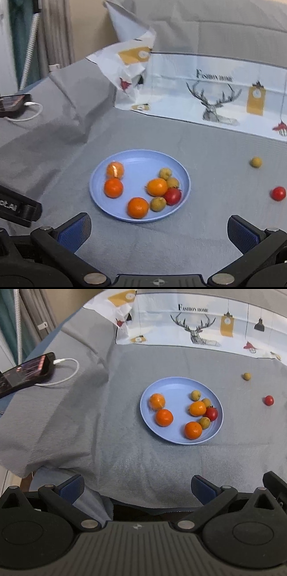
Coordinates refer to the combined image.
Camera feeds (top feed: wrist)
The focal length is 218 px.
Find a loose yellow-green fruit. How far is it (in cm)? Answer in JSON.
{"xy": [256, 162], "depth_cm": 48.8}
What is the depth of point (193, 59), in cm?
67.8
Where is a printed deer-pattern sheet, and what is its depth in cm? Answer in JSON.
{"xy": [248, 97], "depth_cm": 68.1}
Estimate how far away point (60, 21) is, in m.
0.833
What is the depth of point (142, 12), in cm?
65.0
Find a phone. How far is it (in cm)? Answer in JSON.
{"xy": [0, 105], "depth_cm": 36.1}
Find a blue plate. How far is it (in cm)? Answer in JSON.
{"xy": [138, 157], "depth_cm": 48.9}
